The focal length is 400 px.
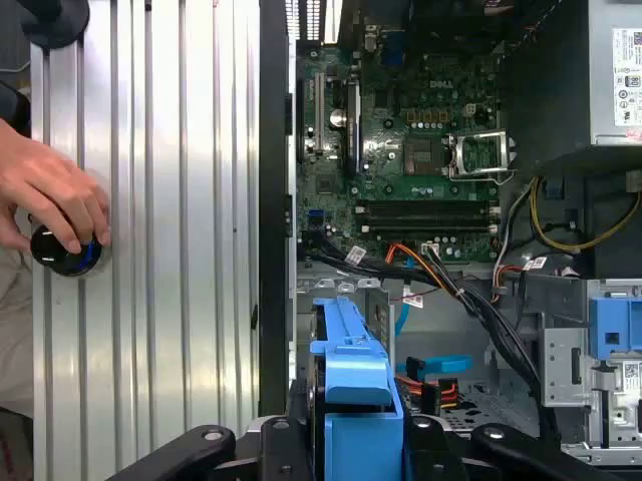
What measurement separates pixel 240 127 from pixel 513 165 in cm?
31.0

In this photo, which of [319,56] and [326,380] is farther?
[319,56]

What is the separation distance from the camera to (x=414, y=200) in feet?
1.450

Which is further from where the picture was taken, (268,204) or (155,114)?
(155,114)

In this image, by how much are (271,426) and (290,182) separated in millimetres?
209

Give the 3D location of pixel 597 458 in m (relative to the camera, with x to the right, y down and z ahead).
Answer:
(0.215, 0.165, 0.303)

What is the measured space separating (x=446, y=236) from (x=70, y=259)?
15.94 inches

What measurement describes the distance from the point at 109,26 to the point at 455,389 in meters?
0.538

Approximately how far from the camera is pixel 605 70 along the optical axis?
0.314 metres

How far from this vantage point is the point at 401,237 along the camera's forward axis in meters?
0.439

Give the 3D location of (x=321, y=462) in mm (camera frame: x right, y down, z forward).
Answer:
(1, 59, 107)

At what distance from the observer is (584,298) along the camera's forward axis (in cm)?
30.9

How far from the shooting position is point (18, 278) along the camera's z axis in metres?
0.536

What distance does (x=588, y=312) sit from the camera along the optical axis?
305mm

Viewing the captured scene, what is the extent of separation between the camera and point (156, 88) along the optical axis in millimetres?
464

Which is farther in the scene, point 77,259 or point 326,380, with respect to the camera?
point 77,259

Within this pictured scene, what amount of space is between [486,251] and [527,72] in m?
0.191

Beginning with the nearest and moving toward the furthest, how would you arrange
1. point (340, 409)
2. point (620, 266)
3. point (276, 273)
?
point (340, 409) → point (276, 273) → point (620, 266)

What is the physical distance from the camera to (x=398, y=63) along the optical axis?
45.0 cm

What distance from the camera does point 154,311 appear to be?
46.1 cm

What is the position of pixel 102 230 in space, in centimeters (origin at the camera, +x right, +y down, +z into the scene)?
(-23.7, -1.5, 43.5)

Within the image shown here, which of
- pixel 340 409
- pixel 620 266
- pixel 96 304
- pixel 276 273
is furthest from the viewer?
pixel 96 304

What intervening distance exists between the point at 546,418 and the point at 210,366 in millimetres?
343
